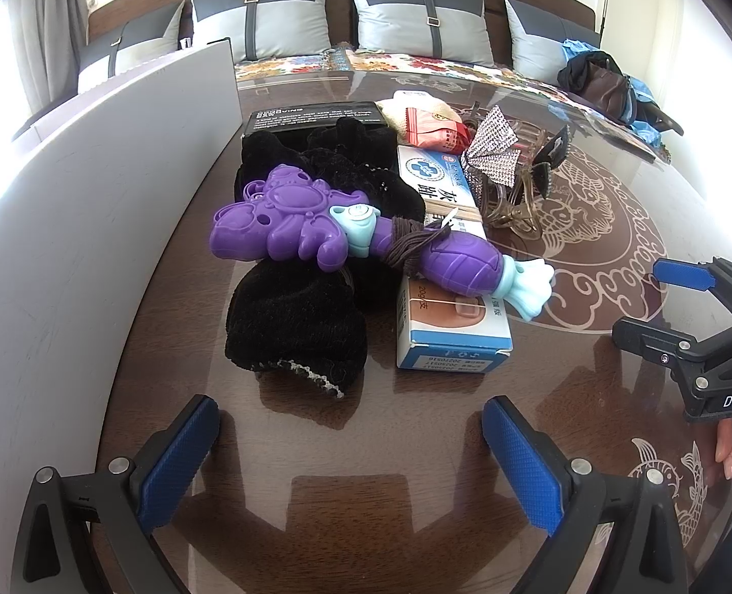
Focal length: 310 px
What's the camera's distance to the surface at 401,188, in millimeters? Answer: 138 millimeters
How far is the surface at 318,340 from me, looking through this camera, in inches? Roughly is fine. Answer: 4 inches
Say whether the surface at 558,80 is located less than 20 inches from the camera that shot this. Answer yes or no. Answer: No
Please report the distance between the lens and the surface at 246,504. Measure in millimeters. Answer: 89 millimeters
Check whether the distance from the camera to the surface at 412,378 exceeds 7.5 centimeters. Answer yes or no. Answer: Yes
